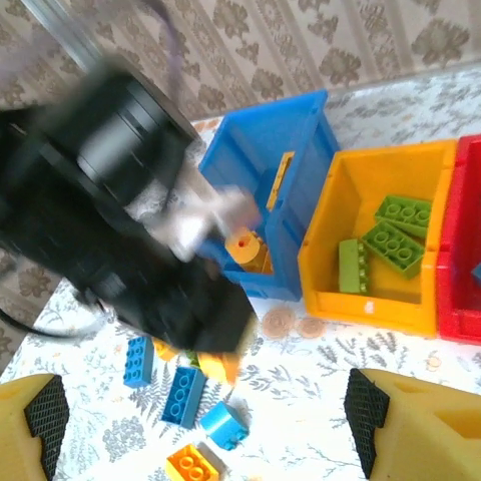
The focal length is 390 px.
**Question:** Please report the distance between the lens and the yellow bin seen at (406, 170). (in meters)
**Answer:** About 0.405 meters.

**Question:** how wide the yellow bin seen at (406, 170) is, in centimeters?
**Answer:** About 11.5 centimeters.

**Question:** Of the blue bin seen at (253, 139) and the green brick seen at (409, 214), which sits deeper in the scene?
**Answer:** The blue bin.

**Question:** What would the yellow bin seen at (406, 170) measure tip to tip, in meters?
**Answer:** About 0.180 meters.

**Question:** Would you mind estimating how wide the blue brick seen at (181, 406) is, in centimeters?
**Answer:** About 3.6 centimeters.

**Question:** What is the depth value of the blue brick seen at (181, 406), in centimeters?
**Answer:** About 43.6 centimeters.

